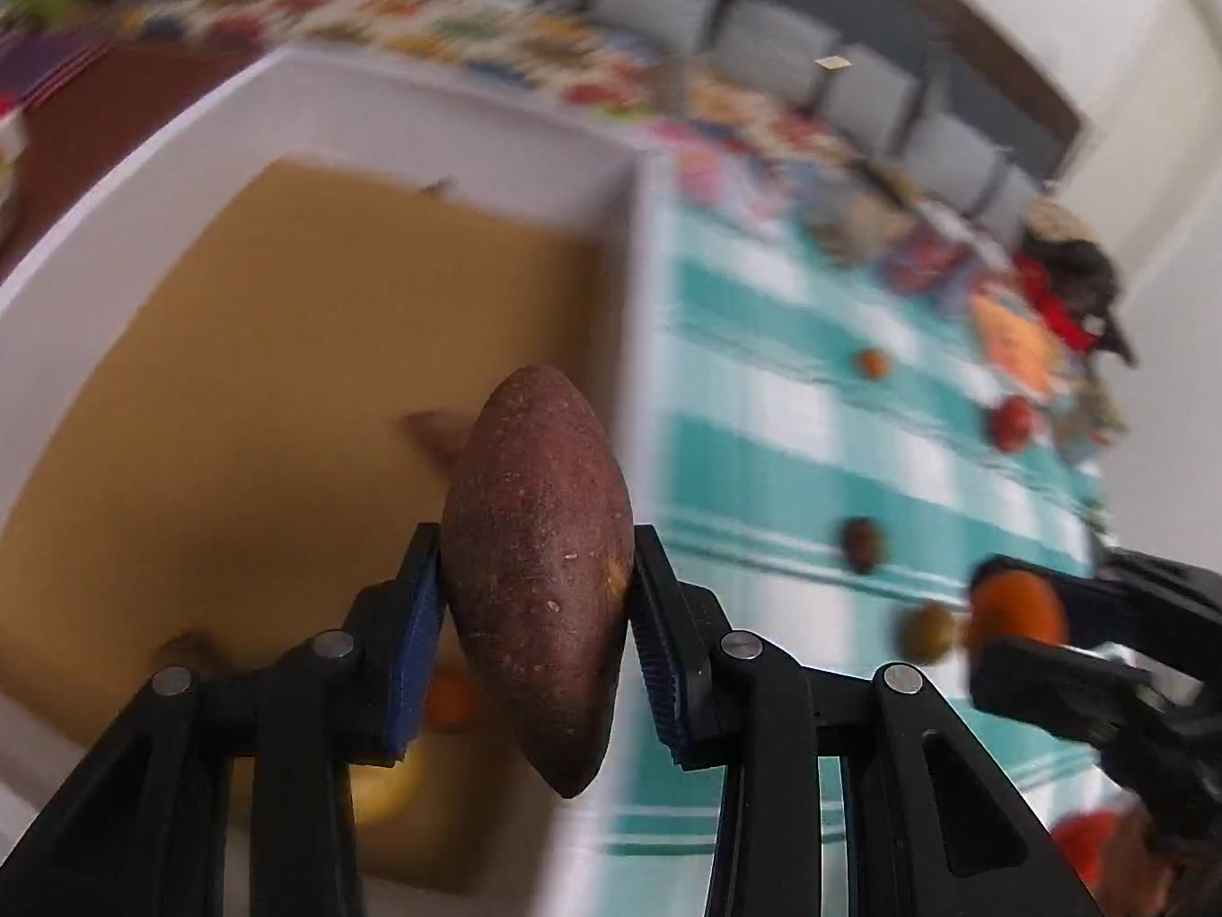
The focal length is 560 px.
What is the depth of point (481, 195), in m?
0.42
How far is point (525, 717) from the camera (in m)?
0.09
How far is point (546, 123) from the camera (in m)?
0.37
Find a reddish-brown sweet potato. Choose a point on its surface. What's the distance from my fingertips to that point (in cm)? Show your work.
Where the fingertips would meet: pixel (531, 541), depth ≈ 13.1 cm
Reddish-brown sweet potato: pixel (537, 530), depth ≈ 9.3 cm
Forward = object depth - fingertip depth = 9.3 - 13.1 = -3.8 cm
Right of the fingertips ≈ 0.1 cm
Down from the fingertips ≈ -1.2 cm
Distance = sqrt(forward^2 + right^2 + down^2) = sqrt((-3.8)^2 + 0.1^2 + (-1.2)^2) = 4.0 cm
